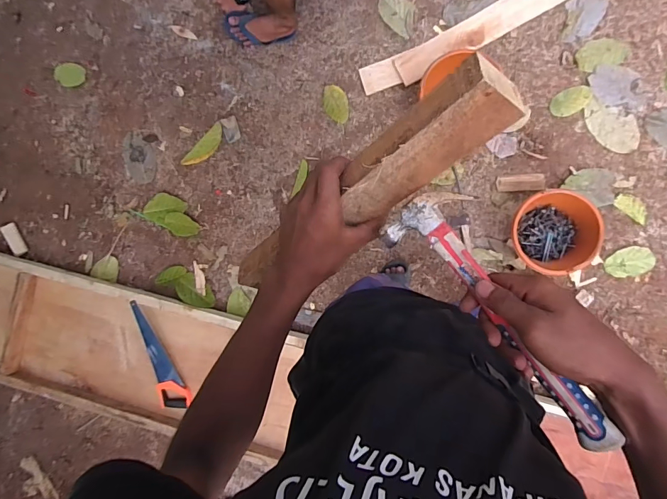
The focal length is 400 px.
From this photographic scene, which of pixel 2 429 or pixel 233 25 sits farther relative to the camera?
pixel 2 429

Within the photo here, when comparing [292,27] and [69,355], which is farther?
[69,355]

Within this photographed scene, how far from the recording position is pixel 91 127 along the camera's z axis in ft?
5.003

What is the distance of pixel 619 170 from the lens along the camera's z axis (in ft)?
4.236

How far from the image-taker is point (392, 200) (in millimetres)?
416

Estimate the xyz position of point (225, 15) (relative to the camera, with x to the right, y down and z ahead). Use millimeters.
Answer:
(-374, -817, 1396)

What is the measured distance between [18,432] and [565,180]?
2.301 m

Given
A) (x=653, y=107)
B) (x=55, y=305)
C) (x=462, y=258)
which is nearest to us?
(x=462, y=258)

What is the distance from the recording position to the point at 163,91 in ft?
4.915

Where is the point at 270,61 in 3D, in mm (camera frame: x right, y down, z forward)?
(-228, -683, 1453)

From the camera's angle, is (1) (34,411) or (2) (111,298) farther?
(1) (34,411)

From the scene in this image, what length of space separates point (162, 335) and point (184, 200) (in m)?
0.511

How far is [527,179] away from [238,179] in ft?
3.289

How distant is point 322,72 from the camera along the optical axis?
4.661 ft

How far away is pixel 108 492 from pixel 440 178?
1.255 m

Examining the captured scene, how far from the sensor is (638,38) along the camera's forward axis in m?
1.267

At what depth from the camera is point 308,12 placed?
4.702 ft

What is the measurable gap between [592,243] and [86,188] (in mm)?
1764

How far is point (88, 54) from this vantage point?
1533mm

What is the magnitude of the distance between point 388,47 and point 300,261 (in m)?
1.233

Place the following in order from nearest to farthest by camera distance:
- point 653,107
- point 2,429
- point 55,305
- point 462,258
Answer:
point 462,258, point 653,107, point 55,305, point 2,429

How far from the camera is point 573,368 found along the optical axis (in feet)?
1.043

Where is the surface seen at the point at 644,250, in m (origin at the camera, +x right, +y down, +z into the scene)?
(0.994, 0.003, 1.281)
